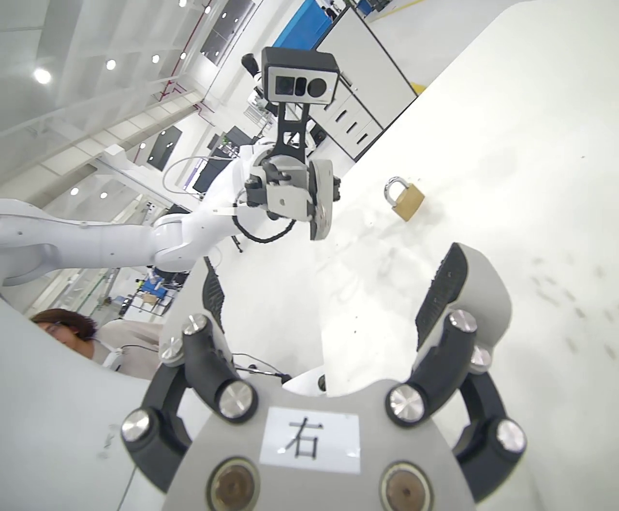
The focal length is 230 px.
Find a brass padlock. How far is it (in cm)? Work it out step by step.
Position in the image: (409, 201)
Opposite edges: (392, 208), (411, 184)
Span in the image = √((411 - 392)² + (208 - 184)²) = 31 px
Actual span ≈ 4.1 cm
Depth = focal length · actual span / span in the image = 230 · 4.1 / 31 = 30.4 cm
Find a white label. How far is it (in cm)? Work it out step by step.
Position in the image: (300, 439)
Opposite edges: (264, 435), (359, 445)
Span in the image = √((359 - 264)² + (445 - 435)²) = 96 px
Actual span ≈ 2.2 cm
Depth = focal length · actual span / span in the image = 230 · 2.2 / 96 = 5.3 cm
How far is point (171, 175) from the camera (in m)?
4.793
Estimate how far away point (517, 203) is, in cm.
21.6
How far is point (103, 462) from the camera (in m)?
0.236
